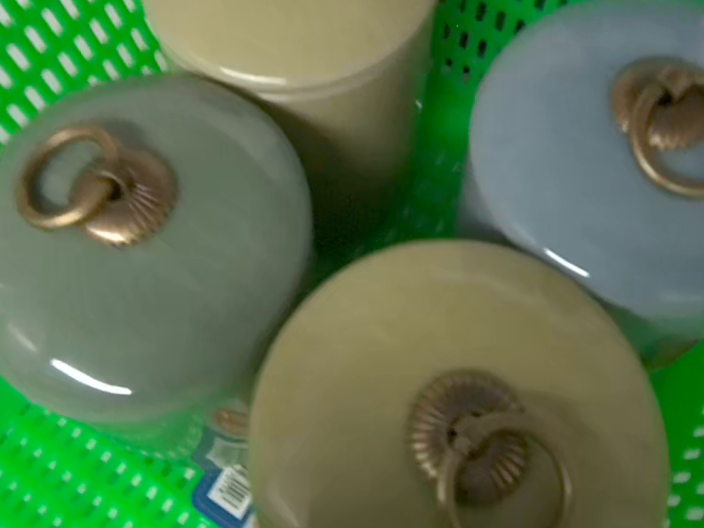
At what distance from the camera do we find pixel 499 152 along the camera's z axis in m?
0.146

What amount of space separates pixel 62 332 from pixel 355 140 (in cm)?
9.2

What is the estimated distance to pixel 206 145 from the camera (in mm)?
141

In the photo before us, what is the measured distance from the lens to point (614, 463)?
110 mm

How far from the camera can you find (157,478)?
202 mm

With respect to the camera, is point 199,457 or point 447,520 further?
point 199,457

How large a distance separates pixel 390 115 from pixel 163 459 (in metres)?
0.119

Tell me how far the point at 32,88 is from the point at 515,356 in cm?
16.3

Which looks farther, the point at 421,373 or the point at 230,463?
the point at 230,463

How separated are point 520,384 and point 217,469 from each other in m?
0.120

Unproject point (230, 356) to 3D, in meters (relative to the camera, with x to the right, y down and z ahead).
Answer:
(-0.025, 0.018, 0.130)

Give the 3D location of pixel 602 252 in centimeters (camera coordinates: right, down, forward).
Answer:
(5.1, -0.2, 13.2)

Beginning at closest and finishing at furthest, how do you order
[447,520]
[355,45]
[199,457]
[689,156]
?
[447,520], [689,156], [355,45], [199,457]

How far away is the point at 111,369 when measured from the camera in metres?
0.127

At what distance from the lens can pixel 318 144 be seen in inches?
6.86

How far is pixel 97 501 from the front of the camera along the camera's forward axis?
200 millimetres

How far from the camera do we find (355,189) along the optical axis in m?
0.202

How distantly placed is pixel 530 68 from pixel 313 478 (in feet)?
0.329

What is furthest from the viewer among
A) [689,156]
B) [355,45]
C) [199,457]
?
[199,457]

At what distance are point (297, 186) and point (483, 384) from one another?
6.1cm

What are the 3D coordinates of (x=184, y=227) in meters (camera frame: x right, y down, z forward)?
(-0.035, -0.007, 0.132)

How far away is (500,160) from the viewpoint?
0.476 ft
